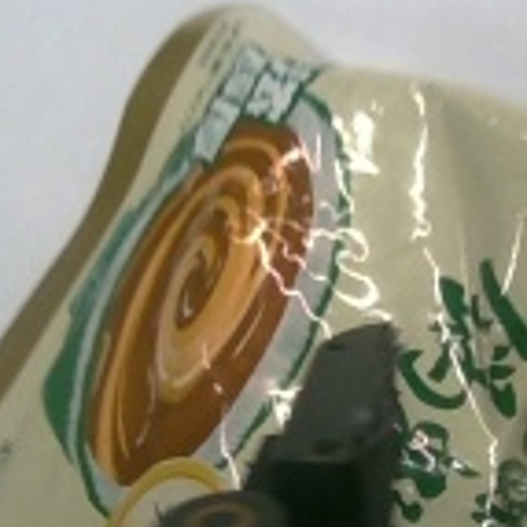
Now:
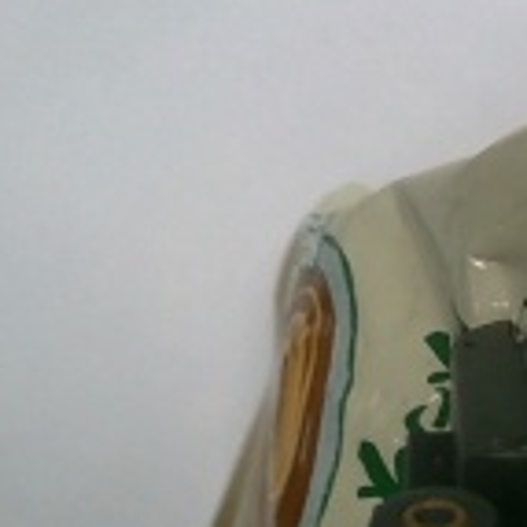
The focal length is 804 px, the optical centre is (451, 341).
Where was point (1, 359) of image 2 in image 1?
out of view
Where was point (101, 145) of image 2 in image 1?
out of view
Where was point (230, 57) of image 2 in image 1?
out of view
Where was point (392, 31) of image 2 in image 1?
out of view
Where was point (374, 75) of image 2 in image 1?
out of view
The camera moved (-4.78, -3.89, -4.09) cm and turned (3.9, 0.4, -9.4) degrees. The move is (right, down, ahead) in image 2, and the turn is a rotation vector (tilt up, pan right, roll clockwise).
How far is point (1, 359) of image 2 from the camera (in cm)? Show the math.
In image 1: out of view, so can't triangulate
Depth by eye ≈ 22.1 cm
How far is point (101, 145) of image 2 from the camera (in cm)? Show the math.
In image 1: out of view, so can't triangulate
Depth by eye ≈ 25.1 cm
